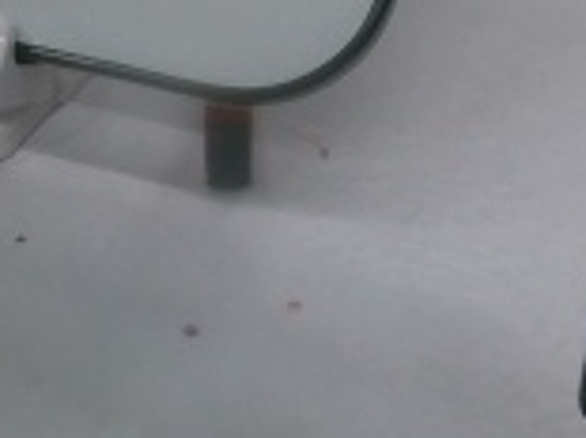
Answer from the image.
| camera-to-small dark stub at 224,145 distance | 0.196 meters |
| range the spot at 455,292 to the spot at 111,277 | 0.073 meters |
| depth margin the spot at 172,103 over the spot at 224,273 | 0.041 meters |
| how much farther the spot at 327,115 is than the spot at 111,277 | 0.045 meters |
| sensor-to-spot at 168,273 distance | 0.180 meters |
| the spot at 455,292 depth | 0.183 meters |
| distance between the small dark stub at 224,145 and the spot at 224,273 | 0.033 meters |
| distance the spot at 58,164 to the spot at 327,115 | 0.072 meters |
